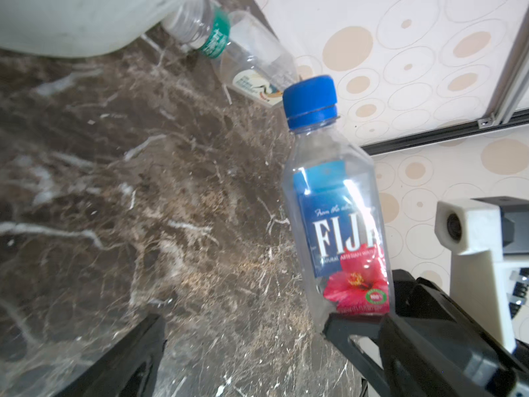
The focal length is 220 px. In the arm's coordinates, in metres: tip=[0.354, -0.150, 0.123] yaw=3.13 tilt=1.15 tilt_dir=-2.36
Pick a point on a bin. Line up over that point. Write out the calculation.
Bin: at (58, 30)
Where the gripper would land: (127, 301)
Gap right in the image ≈ -0.068 m
Gap up in the image ≈ 0.129 m
Image right, in the arm's axes = (cos(yaw), sin(yaw)) = (cos(3.13), sin(3.13)) = (-1.000, 0.012)
Image up, in the arm's axes = (-sin(yaw), cos(yaw)) = (-0.012, -1.000)
Move = gap right · image right + gap up · image up = -0.068 · (-1.000, 0.012) + 0.129 · (-0.012, -1.000) = (0.066, -0.130) m
Goal = tip + move = (0.354, -0.150) + (0.066, -0.130) = (0.420, -0.280) m
Length of the move = √(0.066² + (-0.130)²) = 0.146 m
Already lined up (within 0.02 m)? 0.146 ≥ 0.02, so no
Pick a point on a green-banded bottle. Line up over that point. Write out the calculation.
Green-banded bottle: at (247, 58)
Where the gripper would land: (127, 301)
Gap right in the image ≈ 0.060 m
Gap up in the image ≈ 0.212 m
Image right, in the arm's axes = (cos(yaw), sin(yaw)) = (cos(3.13), sin(3.13)) = (-1.000, 0.012)
Image up, in the arm's axes = (-sin(yaw), cos(yaw)) = (-0.012, -1.000)
Move = gap right · image right + gap up · image up = 0.060 · (-1.000, 0.012) + 0.212 · (-0.012, -1.000) = (-0.063, -0.211) m
Goal = tip + move = (0.354, -0.150) + (-0.063, -0.211) = (0.291, -0.361) m
Length of the move = √((-0.063)² + (-0.211)²) = 0.220 m
Already lined up (within 0.02 m)? 0.220 ≥ 0.02, so no
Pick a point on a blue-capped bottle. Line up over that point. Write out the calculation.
Blue-capped bottle: at (337, 223)
Where the gripper would land: (127, 301)
Gap right in the image ≈ 0.038 m
Gap up in the image ≈ 0.044 m
Image right, in the arm's axes = (cos(yaw), sin(yaw)) = (cos(3.13), sin(3.13)) = (-1.000, 0.012)
Image up, in the arm's axes = (-sin(yaw), cos(yaw)) = (-0.012, -1.000)
Move = gap right · image right + gap up · image up = 0.038 · (-1.000, 0.012) + 0.044 · (-0.012, -1.000) = (-0.039, -0.044) m
Goal = tip + move = (0.354, -0.150) + (-0.039, -0.044) = (0.315, -0.194) m
Length of the move = √((-0.039)² + (-0.044)²) = 0.059 m
Already lined up (within 0.02 m)? 0.059 ≥ 0.02, so no
